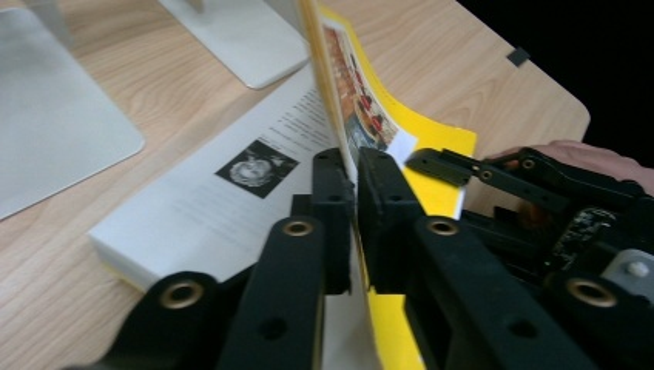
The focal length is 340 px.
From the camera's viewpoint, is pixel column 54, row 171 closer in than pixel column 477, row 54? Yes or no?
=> yes
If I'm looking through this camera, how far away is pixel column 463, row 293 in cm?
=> 5.7 centimetres
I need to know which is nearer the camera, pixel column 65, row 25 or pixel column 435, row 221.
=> pixel column 435, row 221
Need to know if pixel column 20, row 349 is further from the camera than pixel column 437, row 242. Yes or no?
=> yes
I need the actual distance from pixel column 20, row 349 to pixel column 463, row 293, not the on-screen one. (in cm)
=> 18.5 centimetres
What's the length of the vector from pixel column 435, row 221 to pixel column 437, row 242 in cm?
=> 0.9 centimetres
